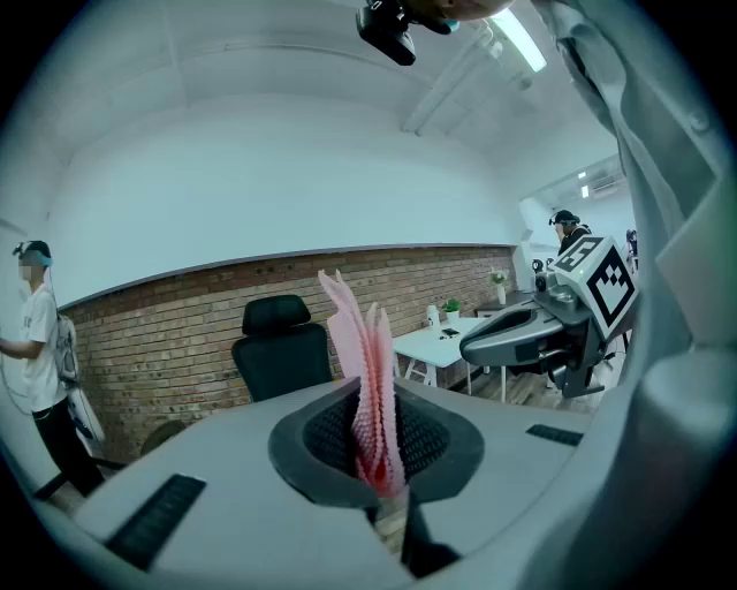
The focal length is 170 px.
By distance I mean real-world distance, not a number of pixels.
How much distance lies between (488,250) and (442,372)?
6.009 ft

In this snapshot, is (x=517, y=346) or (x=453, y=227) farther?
(x=453, y=227)

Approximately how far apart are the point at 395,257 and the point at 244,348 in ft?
4.17

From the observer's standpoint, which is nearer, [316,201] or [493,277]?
[316,201]

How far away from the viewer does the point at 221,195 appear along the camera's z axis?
32.44 inches

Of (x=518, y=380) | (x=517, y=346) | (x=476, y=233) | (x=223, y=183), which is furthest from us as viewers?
(x=476, y=233)

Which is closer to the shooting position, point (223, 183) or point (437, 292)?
point (223, 183)

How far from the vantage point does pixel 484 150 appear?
256.8 cm

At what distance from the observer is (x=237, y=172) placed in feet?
2.85

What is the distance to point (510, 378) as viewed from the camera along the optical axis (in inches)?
57.51

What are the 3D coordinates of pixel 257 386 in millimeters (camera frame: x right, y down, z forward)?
(-580, 505, 752)

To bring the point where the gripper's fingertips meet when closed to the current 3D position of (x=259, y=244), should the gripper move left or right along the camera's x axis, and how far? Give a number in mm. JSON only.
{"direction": "left", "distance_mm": 649}

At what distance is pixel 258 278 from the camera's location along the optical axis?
1.02m

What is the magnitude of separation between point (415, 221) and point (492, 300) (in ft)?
5.21

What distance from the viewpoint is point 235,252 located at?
0.85 meters

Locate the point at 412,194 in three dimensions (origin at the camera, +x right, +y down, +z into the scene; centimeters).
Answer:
(41.4, -89.2, 146.1)

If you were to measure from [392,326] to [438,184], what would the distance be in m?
1.58

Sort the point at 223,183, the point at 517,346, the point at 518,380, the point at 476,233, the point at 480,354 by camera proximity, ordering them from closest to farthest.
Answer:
1. the point at 517,346
2. the point at 480,354
3. the point at 223,183
4. the point at 518,380
5. the point at 476,233

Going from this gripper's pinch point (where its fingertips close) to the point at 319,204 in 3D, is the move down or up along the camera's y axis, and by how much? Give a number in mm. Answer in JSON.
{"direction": "up", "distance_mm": 639}

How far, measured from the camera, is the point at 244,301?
963mm

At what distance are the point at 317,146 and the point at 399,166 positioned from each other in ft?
2.54

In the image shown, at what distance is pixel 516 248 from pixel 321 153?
11.074ft

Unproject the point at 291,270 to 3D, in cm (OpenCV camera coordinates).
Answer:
(-51.3, -13.7, 111.2)

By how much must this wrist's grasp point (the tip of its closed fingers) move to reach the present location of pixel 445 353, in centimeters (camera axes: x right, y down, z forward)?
(39.9, 27.9, 73.5)

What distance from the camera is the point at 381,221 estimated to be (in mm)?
1280

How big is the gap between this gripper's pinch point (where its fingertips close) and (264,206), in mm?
1208

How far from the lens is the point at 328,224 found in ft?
3.62
